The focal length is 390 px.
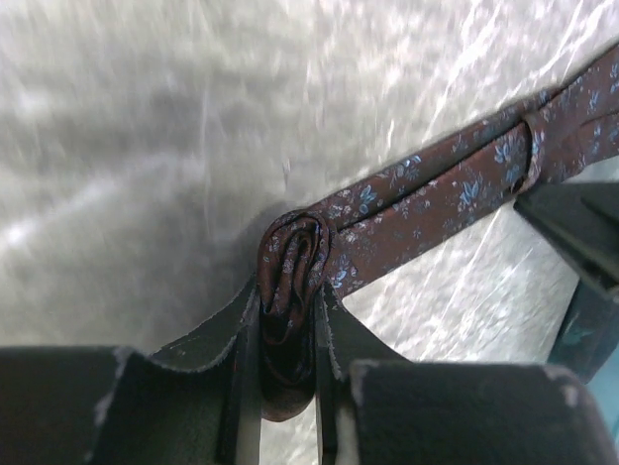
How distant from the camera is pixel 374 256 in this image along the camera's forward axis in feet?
0.600

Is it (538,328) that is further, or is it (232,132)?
(538,328)

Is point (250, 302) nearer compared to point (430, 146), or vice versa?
point (250, 302)

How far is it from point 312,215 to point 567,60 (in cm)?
23.1

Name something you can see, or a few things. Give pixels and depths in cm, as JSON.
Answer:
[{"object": "small coil", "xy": [293, 256], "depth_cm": 13.9}]

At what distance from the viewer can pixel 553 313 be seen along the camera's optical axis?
1.331 ft

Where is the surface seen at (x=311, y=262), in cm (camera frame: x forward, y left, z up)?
(14.0, -0.1, -1.1)

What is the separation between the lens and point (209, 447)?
60 millimetres

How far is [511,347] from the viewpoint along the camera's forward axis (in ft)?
1.189

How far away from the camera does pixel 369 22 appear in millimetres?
153

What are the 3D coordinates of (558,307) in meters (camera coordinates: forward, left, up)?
(0.409, -0.265, -0.080)

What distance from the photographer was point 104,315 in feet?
0.415

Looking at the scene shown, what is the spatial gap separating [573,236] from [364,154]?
0.151m

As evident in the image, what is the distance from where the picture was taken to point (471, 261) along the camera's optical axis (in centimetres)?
26.3

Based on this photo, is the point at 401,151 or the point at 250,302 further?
the point at 401,151

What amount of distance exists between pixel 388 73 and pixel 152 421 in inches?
6.42

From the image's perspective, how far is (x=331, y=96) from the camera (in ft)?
0.502

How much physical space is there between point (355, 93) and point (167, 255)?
9.7 centimetres
